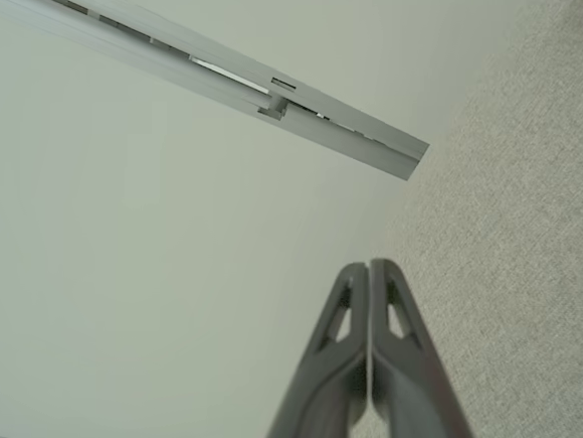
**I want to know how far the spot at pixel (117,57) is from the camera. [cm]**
Its depth is about 72.8 cm.

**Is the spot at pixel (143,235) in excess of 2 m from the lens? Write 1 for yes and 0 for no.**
0

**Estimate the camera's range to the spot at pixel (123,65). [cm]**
It's about 73.3 cm away.

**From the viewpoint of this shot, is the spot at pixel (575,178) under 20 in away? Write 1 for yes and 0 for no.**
1

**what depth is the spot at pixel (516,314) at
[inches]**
9.0 in, roughly.

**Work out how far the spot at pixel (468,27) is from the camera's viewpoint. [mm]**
Roughly 657 mm from the viewpoint.

